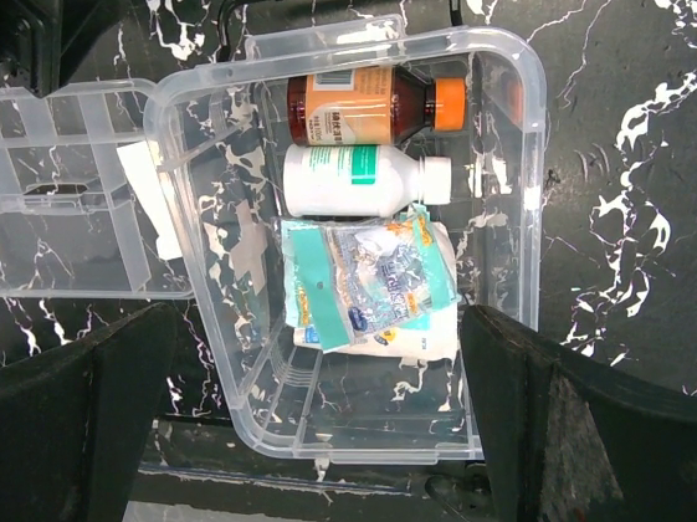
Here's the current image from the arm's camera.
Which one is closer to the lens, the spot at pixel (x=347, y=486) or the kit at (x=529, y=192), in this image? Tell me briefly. That would be the kit at (x=529, y=192).
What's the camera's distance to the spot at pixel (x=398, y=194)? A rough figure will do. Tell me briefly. Around 0.29 metres.
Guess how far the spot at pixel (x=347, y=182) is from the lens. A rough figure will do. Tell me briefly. Its depth is about 0.29 metres.
